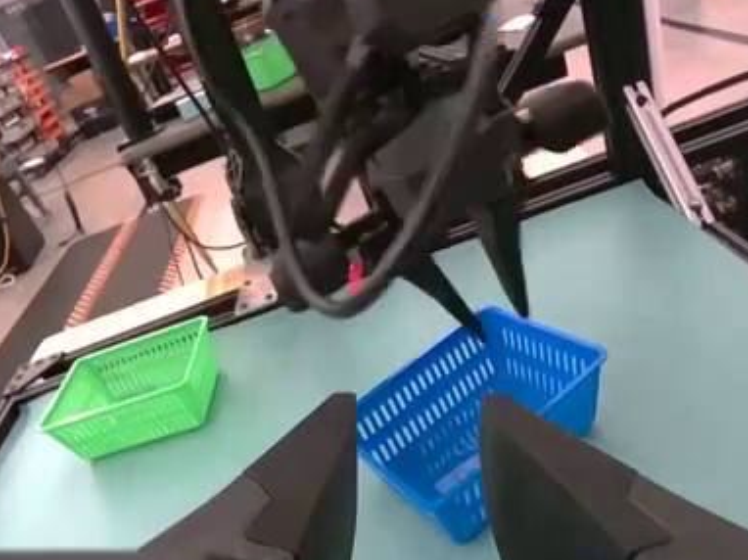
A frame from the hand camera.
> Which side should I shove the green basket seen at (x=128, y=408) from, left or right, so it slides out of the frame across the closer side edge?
Right
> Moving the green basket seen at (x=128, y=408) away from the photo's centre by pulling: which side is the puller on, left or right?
Left
